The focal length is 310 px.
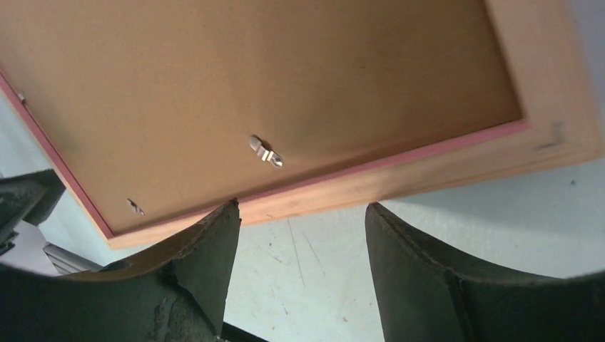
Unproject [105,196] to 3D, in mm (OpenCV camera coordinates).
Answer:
(-218, 27, 332)

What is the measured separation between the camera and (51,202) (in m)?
0.357

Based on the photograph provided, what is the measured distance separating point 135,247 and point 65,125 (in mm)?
154

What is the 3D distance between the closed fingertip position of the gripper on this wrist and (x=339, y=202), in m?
0.024

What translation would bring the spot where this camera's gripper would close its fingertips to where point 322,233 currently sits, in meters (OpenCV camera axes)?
(0.012, 0.021, 0.039)

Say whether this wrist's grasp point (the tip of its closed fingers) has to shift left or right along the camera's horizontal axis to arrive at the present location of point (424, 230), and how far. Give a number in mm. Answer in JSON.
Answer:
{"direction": "right", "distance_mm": 60}

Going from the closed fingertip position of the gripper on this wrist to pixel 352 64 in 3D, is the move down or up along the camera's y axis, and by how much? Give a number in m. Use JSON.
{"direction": "up", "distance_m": 0.061}

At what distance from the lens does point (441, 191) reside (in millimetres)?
137

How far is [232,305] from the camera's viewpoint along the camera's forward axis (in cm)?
30.4

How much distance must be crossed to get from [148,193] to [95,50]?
121mm

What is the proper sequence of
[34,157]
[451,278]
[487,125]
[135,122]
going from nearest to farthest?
[451,278] → [487,125] → [135,122] → [34,157]

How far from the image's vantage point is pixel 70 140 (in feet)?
1.033

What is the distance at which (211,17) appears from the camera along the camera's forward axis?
0.152m

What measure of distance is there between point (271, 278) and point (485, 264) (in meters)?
0.192

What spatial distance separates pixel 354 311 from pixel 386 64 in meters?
0.161

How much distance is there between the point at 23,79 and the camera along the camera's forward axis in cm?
30.9

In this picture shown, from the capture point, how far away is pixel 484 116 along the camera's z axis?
0.362 feet

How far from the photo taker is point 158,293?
6.6 cm

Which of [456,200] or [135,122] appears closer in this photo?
[456,200]

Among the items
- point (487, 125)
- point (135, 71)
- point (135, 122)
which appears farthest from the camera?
point (135, 122)

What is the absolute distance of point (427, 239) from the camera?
0.314ft

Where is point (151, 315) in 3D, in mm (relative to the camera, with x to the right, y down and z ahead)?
(-32, 30, 63)

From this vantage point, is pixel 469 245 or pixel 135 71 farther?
pixel 135 71

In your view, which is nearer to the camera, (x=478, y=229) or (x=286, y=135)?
(x=478, y=229)

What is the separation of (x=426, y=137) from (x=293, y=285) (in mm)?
158

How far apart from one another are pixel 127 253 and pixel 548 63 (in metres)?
0.455

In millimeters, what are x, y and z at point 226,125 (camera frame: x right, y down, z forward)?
(-46, -27, 182)
